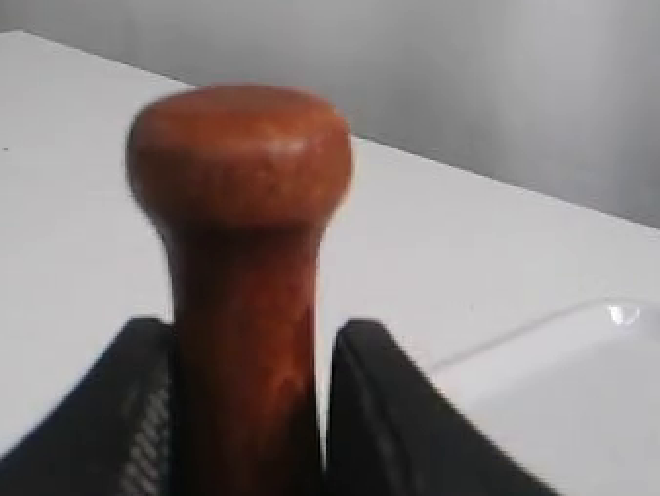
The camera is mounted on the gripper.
depth reading for point (537, 223) (centimeters) = 60.8
distance point (537, 223) to point (258, 155) (centimeters) = 52.4
d(point (86, 100), point (303, 81)) (centimeters) = 18.4
depth at point (452, 426) (centimeters) = 9.2
point (303, 81) distance from lens (centimeters) = 80.8
point (248, 163) depth from viewpoint (centimeters) = 10.1
